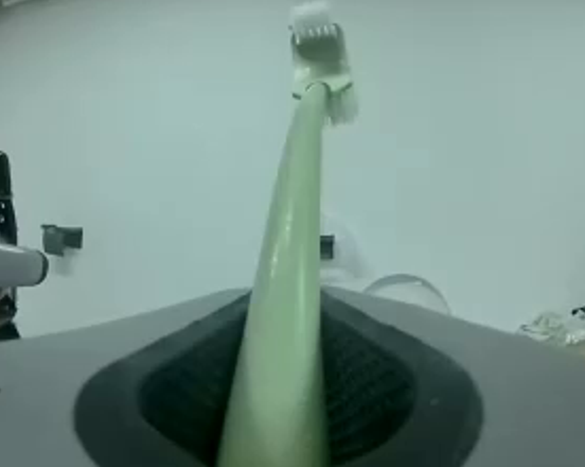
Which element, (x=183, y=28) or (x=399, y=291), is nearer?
(x=399, y=291)

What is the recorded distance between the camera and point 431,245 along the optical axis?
1.244m

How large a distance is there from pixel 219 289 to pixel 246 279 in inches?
4.87

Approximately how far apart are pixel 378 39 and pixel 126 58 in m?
1.287

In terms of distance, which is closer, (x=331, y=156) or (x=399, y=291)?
(x=399, y=291)

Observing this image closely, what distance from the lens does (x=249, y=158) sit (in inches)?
51.29

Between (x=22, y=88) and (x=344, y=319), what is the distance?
7.484 ft

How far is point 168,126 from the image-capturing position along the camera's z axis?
133.8 centimetres

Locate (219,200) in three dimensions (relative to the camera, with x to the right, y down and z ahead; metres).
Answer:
(-0.304, -0.129, 1.321)

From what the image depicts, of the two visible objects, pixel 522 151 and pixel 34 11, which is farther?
pixel 34 11

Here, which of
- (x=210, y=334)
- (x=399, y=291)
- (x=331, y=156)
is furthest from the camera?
(x=331, y=156)

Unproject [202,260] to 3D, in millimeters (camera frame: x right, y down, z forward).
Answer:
(-368, 118, 1335)

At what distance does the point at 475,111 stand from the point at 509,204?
42.4cm

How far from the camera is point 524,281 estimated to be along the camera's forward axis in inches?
47.47

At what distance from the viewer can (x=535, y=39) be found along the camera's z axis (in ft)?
3.709

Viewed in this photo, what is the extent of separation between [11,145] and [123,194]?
898 mm

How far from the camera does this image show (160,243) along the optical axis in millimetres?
1353

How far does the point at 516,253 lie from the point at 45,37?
9.111 feet

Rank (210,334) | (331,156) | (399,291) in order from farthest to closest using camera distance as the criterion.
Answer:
(331,156)
(399,291)
(210,334)

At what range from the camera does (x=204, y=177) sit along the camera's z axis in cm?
132.6

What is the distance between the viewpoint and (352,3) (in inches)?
47.84

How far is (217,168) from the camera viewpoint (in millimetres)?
1319

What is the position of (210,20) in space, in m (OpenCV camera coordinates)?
(-0.416, -1.018, 1.291)
